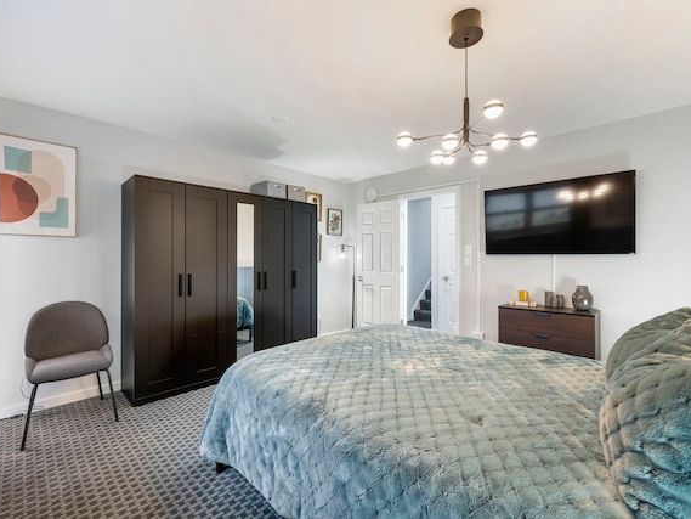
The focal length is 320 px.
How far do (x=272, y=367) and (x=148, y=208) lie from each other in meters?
2.09

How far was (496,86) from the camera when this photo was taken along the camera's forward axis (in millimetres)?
2434

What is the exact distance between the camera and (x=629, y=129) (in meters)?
3.00

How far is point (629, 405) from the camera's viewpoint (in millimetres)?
871

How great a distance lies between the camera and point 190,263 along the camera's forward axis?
3226 millimetres

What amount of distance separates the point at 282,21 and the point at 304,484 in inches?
90.0

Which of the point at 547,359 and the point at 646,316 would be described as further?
the point at 646,316

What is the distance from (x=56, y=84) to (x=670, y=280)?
17.4 ft

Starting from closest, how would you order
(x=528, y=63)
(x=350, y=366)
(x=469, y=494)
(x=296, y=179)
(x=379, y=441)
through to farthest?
(x=469, y=494)
(x=379, y=441)
(x=350, y=366)
(x=528, y=63)
(x=296, y=179)

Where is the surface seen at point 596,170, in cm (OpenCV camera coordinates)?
(252, -89, 319)

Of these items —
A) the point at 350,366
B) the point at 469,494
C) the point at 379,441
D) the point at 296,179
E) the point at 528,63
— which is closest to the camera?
the point at 469,494

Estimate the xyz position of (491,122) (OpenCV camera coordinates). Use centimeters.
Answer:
(139, -130, 305)

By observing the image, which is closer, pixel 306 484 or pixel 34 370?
pixel 306 484

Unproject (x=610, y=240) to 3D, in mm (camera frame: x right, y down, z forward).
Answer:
(2533, -186, 3045)

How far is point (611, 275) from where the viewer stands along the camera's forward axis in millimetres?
3118

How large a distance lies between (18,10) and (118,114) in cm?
127

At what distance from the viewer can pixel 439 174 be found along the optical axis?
173 inches

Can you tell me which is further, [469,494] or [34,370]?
[34,370]

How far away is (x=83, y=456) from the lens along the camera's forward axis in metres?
2.15

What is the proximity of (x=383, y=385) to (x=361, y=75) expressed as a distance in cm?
206

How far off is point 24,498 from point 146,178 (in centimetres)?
234

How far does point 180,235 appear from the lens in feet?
10.4

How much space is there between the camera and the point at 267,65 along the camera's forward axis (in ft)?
7.24
